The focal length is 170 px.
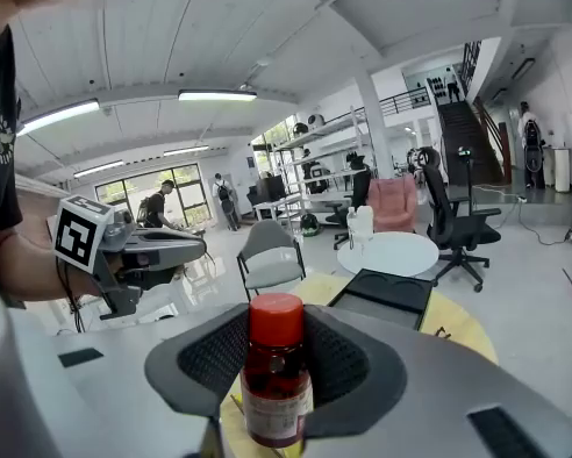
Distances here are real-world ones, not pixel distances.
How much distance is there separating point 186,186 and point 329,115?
6.70m

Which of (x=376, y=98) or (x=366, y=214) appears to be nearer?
(x=366, y=214)

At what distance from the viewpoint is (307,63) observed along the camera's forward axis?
2.14 m

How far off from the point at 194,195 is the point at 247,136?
8.687 ft

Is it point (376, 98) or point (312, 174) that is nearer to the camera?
point (376, 98)

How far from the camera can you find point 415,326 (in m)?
0.29

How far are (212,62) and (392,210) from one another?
3.12 meters

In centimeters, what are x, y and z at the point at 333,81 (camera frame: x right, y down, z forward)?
(90.9, -270.6, 262.5)

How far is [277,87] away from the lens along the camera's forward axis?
278.7cm

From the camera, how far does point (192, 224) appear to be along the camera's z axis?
5.60m

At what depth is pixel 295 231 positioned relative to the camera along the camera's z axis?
3.67 metres

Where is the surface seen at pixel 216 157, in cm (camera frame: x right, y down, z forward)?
(-230.8, -239.6, 537.1)

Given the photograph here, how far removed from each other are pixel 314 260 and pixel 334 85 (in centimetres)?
313.4

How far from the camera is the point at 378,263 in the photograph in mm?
778

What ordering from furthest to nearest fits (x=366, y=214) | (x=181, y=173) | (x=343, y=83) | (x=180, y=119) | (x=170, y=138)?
(x=181, y=173) → (x=170, y=138) → (x=180, y=119) → (x=343, y=83) → (x=366, y=214)

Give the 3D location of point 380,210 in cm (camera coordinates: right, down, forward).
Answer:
(129.2, -23.6, 224.9)

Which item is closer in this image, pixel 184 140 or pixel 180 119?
pixel 180 119

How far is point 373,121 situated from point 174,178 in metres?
5.76

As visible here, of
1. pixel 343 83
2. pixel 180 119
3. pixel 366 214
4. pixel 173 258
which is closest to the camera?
pixel 173 258

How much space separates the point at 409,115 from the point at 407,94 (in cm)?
97.0

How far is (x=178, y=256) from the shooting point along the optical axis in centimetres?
19.6

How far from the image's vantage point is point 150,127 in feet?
8.86

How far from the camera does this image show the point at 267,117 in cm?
411.2
